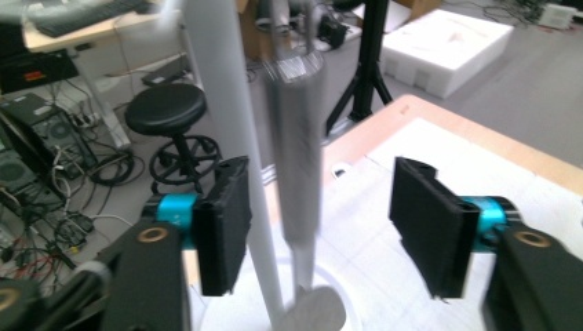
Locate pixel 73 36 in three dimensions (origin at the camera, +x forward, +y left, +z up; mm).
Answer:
(1163, 852, 505)

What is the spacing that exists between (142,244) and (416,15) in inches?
106.32

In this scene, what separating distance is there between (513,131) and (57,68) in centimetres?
291.4

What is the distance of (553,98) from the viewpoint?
1760 mm

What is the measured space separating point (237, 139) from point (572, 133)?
205.4cm

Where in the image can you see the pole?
(228,138)

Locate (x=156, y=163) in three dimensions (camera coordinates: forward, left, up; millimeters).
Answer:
(1524, 688, 11)

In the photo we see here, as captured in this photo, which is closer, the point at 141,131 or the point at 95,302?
the point at 95,302

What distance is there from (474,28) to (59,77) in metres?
2.935

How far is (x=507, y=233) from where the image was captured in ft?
0.218

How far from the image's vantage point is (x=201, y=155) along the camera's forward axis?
150.9cm

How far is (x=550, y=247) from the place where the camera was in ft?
0.204

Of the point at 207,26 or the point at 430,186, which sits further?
the point at 207,26

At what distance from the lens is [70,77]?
2.172 metres

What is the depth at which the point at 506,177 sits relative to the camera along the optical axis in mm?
564

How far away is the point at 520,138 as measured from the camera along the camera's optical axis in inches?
60.13

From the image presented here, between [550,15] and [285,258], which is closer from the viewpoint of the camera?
[285,258]

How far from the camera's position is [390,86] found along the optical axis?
1.945 metres

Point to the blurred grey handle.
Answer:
(299, 153)
